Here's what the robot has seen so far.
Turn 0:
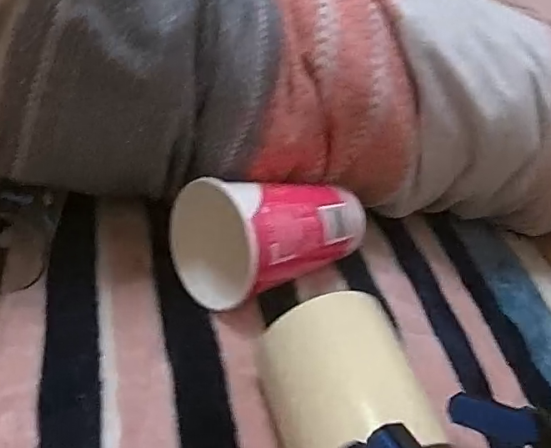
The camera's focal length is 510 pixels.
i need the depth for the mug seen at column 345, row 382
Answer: 0.23 m.
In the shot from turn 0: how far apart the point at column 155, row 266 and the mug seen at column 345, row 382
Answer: 0.17 m.
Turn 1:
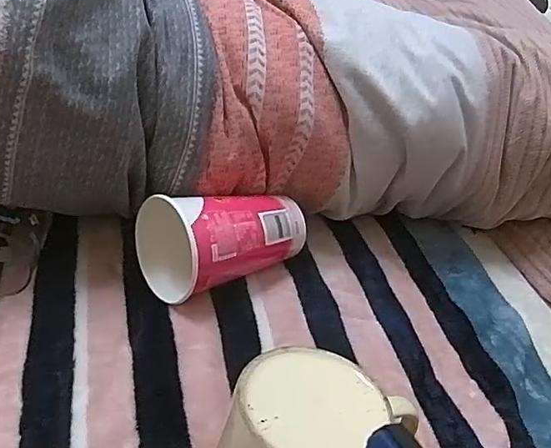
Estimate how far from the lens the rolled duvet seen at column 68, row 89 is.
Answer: 0.31 m.
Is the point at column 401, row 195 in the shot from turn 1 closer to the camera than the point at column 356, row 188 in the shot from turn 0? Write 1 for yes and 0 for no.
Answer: 0
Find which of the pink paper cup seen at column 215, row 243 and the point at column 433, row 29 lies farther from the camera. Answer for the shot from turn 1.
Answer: The point at column 433, row 29.
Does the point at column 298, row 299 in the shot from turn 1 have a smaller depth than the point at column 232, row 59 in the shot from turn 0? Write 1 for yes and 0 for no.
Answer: 0
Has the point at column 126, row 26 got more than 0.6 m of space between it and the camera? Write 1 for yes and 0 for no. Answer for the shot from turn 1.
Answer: 0
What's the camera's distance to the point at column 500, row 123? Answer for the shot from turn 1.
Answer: 0.45 m.
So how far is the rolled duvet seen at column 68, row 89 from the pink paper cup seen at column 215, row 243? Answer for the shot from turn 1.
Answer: 0.15 m.
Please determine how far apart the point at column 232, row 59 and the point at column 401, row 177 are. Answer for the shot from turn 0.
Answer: 0.16 m.
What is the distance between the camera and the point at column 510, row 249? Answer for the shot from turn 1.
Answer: 0.55 m.
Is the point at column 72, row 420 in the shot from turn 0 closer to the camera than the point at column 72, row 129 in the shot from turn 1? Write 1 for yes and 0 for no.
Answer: 1
